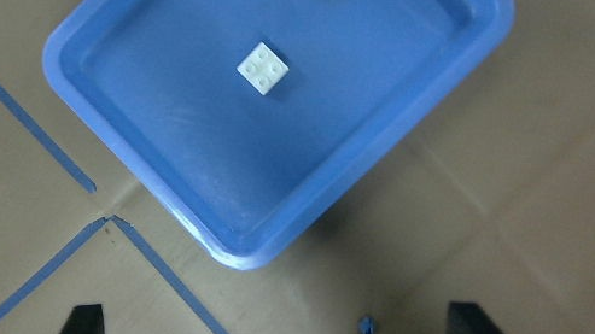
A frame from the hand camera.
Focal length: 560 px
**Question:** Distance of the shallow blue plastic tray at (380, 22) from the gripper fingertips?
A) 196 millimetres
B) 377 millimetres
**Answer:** B) 377 millimetres

